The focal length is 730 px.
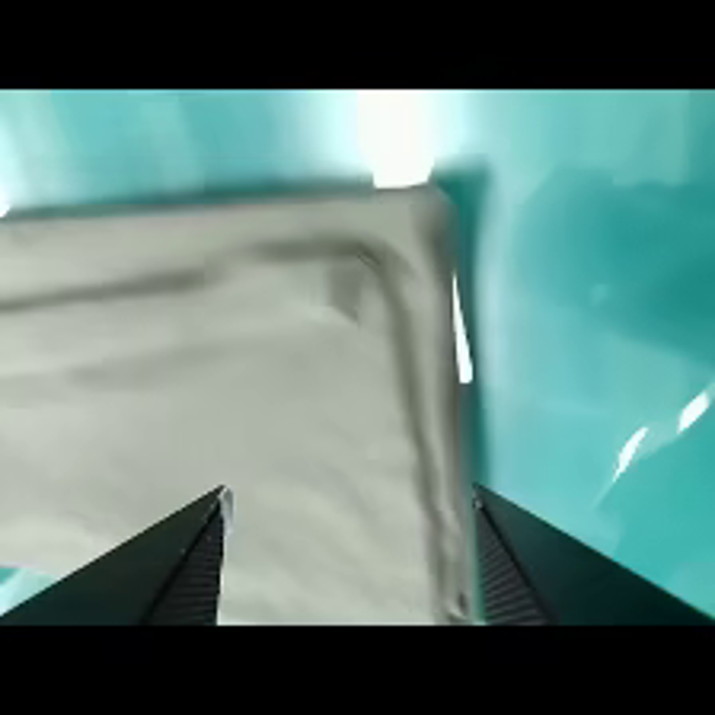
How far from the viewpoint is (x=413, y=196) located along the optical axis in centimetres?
22.0

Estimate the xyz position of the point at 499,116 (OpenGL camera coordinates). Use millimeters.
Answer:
(52, 77, -201)

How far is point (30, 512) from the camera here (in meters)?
0.391

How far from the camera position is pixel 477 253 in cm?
22.1

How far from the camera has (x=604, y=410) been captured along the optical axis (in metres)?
0.226

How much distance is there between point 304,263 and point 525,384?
8.3 centimetres

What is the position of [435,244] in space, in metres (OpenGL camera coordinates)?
(0.038, 0.047, -0.224)

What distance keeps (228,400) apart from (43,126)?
12.3 cm

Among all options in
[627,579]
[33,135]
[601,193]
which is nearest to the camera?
[627,579]

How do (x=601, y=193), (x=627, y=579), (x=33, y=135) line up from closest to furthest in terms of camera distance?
1. (x=627, y=579)
2. (x=601, y=193)
3. (x=33, y=135)

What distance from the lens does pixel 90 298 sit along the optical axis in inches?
11.72

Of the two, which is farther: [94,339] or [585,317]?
[94,339]

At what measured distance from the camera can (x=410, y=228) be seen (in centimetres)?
22.5

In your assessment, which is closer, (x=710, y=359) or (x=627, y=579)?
(x=627, y=579)

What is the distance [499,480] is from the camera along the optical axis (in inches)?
10.06

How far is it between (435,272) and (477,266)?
0.042ft

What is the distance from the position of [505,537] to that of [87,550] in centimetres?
29.7

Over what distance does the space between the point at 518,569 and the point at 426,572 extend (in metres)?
0.160

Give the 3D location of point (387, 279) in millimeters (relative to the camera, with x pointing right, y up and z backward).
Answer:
(25, 38, -236)

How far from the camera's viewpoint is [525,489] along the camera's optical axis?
9.94 inches

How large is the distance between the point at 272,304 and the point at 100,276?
0.255 ft

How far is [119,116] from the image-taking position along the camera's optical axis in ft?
0.838

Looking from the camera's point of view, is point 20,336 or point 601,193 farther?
point 20,336
